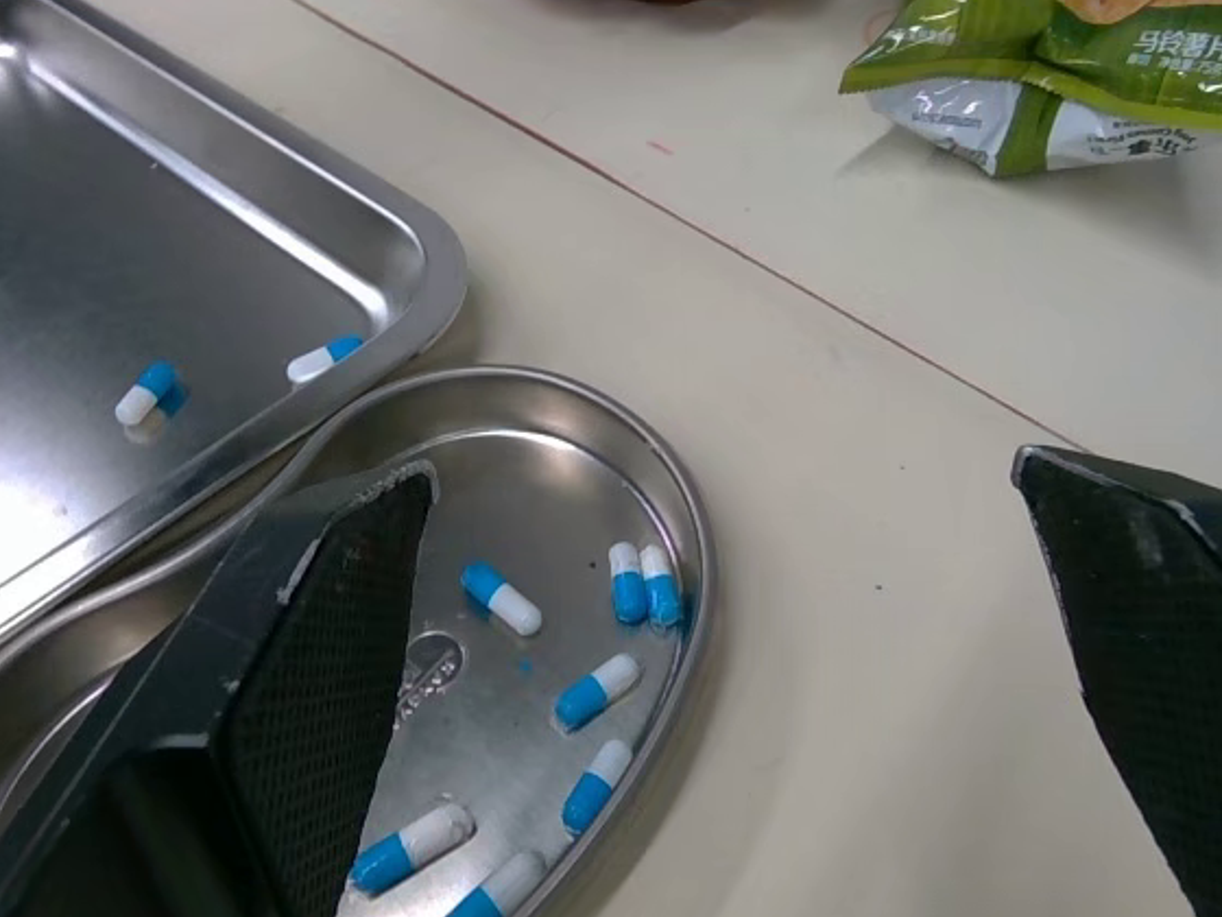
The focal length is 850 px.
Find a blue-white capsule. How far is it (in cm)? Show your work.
Pixel: (605, 773)
Edges: (567, 829), (624, 743)
Size in pixels = √((624 - 567)² + (829 - 743)²) = 103 px
Real size ≈ 2.0 cm
Depth = focal length × real size / size in pixels = 850 × 2.0 / 103 = 16.5 cm
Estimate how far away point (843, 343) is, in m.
0.274
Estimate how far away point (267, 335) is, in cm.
26.0
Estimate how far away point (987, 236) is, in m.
0.320
